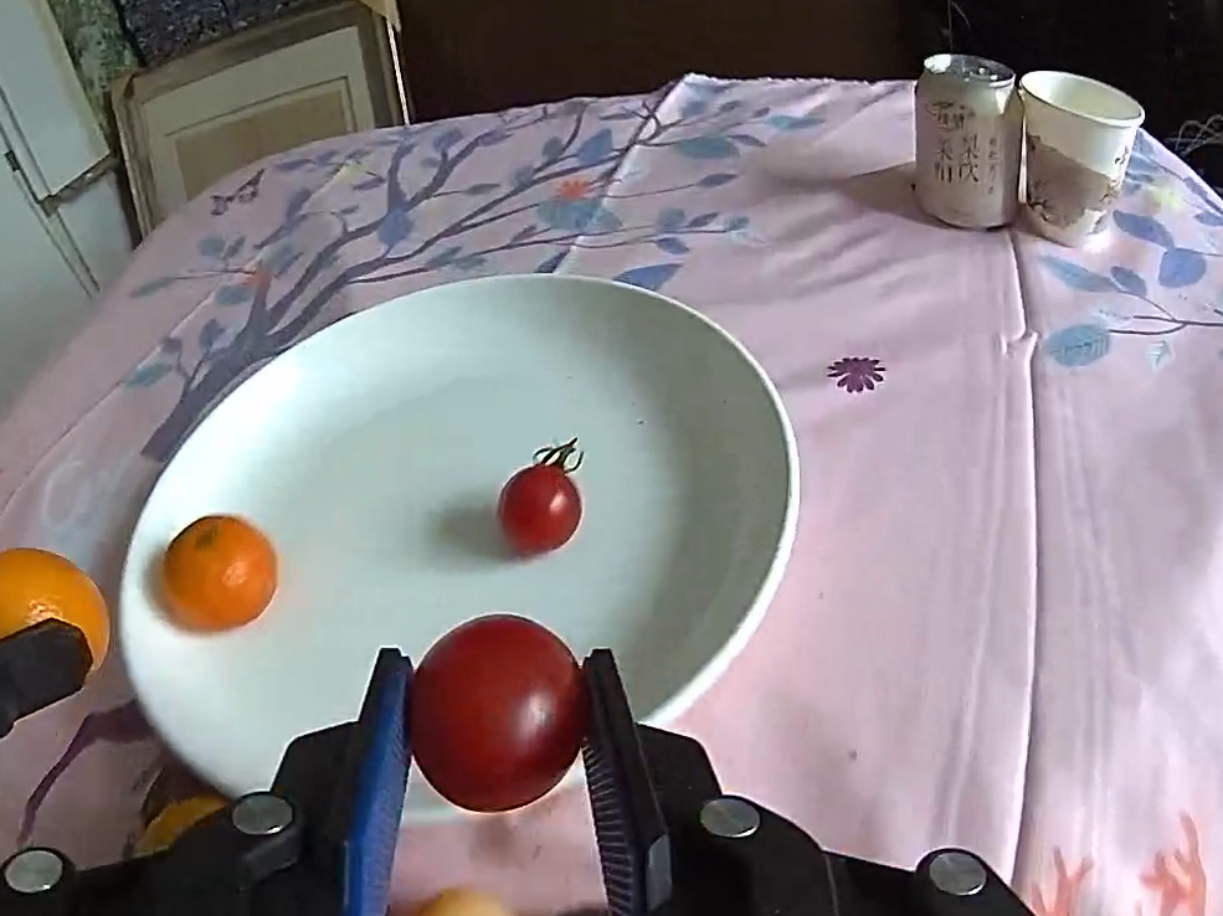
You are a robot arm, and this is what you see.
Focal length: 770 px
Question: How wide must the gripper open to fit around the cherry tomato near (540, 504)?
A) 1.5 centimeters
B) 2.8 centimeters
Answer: B)

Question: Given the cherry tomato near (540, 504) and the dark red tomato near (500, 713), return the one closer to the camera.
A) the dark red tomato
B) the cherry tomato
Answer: A)

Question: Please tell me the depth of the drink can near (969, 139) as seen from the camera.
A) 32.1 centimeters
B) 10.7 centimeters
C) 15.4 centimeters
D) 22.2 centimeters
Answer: A)

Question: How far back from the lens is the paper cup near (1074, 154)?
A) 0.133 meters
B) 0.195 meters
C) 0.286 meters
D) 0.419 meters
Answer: C)

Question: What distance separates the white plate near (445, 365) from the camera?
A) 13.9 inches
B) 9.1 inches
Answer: A)

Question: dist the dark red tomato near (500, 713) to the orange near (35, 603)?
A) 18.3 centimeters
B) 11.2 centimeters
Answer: B)

